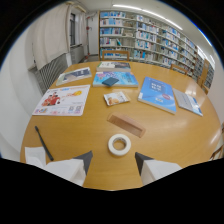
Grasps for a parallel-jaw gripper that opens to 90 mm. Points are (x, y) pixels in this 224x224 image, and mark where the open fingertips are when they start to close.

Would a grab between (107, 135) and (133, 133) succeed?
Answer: No

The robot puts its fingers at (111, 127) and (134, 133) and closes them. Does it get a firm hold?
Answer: No

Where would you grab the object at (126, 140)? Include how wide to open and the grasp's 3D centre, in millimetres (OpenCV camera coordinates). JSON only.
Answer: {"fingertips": [[105, 141], [133, 148]], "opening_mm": 86, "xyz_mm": [22, 98, 247]}

